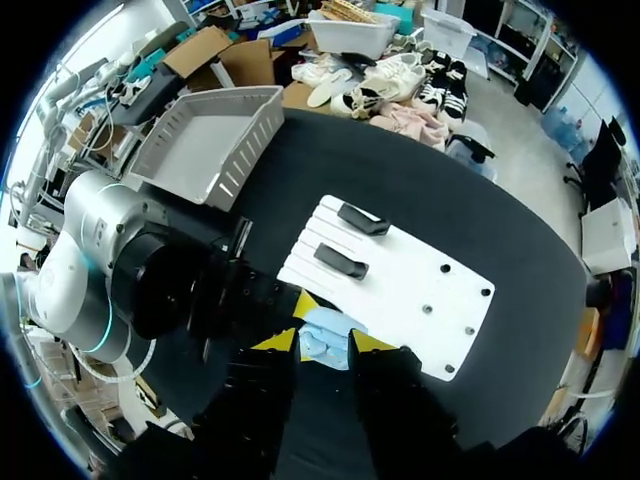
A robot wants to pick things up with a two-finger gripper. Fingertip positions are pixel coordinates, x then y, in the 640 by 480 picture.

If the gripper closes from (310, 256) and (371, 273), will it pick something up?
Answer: Yes

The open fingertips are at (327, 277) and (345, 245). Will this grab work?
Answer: Yes

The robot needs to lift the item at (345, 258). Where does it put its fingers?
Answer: [[333, 278], [348, 249]]

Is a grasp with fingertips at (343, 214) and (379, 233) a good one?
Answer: No

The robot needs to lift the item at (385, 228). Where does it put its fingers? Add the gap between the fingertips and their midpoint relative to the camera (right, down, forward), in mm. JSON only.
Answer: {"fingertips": [[351, 247], [372, 202]], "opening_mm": 70, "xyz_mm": [51, -36, 277]}

